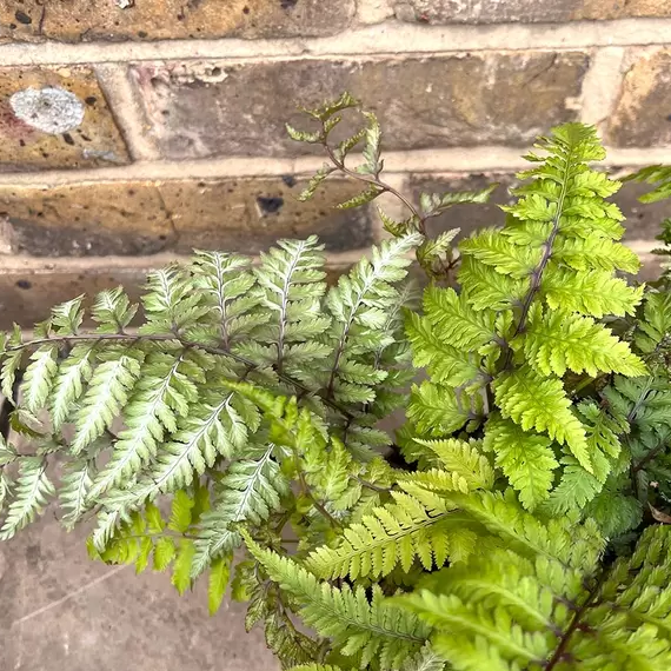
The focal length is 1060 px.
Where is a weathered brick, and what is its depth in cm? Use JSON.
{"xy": [379, 84], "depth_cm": 51.8}
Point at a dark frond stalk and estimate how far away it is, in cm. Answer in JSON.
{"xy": [538, 276], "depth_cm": 41.6}
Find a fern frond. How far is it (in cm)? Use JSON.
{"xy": [347, 613], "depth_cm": 40.9}
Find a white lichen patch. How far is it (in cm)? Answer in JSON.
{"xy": [48, 108], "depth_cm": 53.0}
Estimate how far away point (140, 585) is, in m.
0.589
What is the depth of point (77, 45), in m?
0.501
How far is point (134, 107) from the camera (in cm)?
52.9
